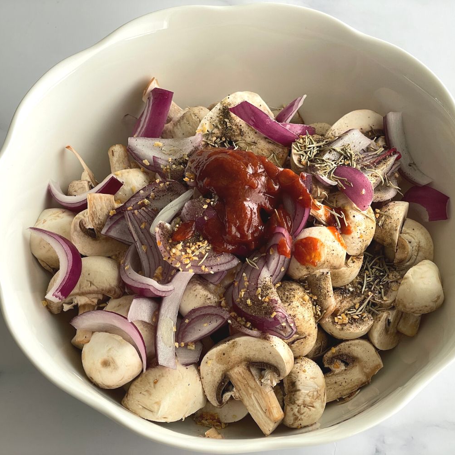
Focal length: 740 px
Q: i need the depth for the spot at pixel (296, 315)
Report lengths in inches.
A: 13.9
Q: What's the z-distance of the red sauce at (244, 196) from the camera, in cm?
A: 34.8
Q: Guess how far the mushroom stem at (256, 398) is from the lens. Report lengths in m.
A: 0.354
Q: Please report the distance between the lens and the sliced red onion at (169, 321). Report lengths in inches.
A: 14.0
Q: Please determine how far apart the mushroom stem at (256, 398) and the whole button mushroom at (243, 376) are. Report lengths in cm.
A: 1.2
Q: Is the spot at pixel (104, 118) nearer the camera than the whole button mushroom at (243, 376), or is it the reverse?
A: whole button mushroom at (243, 376)
